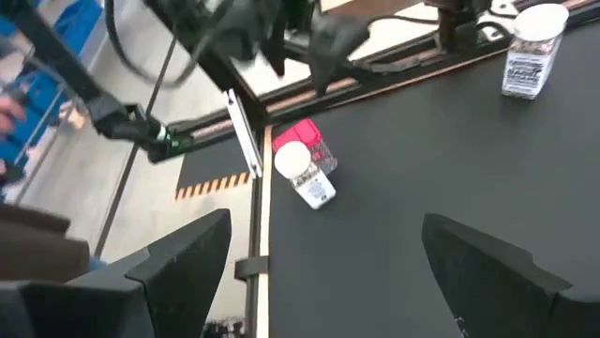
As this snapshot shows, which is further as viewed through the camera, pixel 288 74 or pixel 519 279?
pixel 288 74

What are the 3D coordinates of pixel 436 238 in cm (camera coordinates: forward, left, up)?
(9.9, -4.4, -2.2)

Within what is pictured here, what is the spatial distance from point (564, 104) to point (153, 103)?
269.8cm

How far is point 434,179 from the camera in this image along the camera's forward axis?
39.7cm

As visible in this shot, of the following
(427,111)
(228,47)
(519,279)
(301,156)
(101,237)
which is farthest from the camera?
(101,237)

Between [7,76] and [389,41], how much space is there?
3429 mm

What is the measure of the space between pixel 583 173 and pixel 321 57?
31.7 centimetres

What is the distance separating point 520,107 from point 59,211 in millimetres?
3016

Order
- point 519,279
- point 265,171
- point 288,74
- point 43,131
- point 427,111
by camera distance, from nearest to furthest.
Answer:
point 519,279 < point 427,111 < point 265,171 < point 288,74 < point 43,131

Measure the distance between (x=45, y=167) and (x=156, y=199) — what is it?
71.32 inches

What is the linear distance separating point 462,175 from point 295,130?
225 millimetres

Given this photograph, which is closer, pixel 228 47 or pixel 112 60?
pixel 228 47

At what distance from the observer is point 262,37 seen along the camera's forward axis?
10.70 inches

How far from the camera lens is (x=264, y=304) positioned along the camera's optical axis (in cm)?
40.8

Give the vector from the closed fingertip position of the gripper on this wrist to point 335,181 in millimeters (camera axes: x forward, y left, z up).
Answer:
(350, -39, 1)

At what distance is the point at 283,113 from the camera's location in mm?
562

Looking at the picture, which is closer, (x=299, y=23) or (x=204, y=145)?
(x=299, y=23)

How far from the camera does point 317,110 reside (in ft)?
1.80

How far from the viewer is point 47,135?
2.87 meters

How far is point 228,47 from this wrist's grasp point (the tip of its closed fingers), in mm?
214

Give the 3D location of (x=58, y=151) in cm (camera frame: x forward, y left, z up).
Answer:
(296.9, 240.2, 18.3)

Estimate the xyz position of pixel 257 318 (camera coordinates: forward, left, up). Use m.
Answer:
(0.403, 0.060, -0.197)

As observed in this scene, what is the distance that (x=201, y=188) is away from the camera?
6.034 feet

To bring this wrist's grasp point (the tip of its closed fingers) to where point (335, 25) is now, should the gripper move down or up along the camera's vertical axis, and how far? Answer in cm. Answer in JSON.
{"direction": "up", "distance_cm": 14.9}

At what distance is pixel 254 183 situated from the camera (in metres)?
0.52

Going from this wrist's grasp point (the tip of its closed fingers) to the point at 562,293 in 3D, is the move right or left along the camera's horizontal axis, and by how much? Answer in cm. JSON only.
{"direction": "right", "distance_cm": 4.0}

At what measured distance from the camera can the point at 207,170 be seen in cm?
189.7
